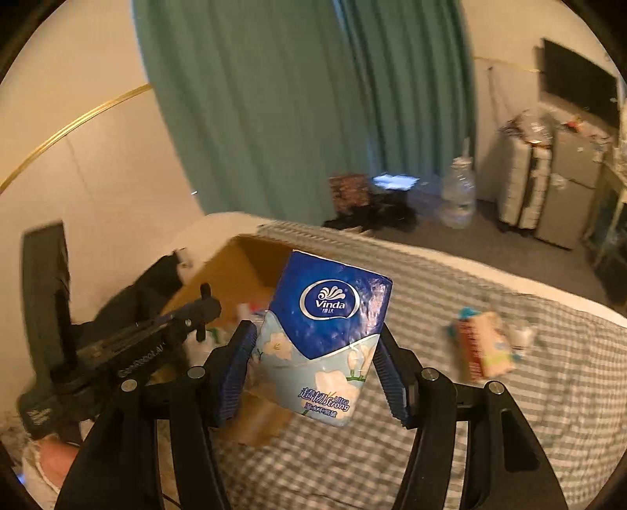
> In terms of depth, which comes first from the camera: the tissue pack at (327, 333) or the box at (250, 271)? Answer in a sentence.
For the tissue pack at (327, 333) versus the box at (250, 271), closer to the camera is the tissue pack.
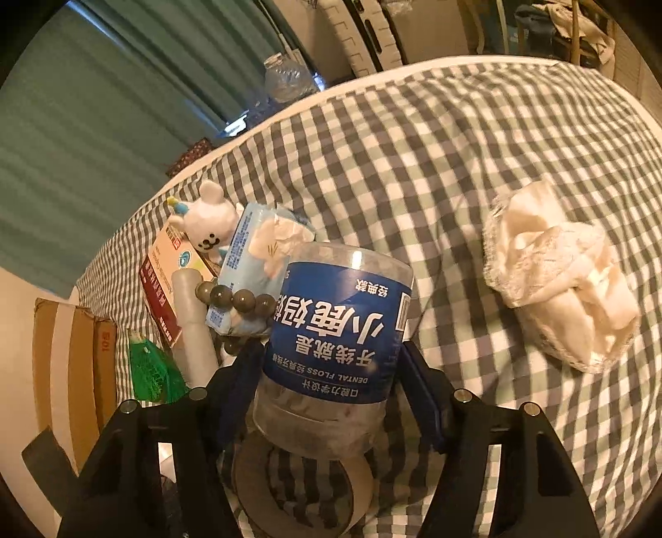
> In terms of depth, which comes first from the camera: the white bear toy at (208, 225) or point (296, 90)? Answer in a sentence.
For the white bear toy at (208, 225) versus point (296, 90), closer to the camera is the white bear toy at (208, 225).
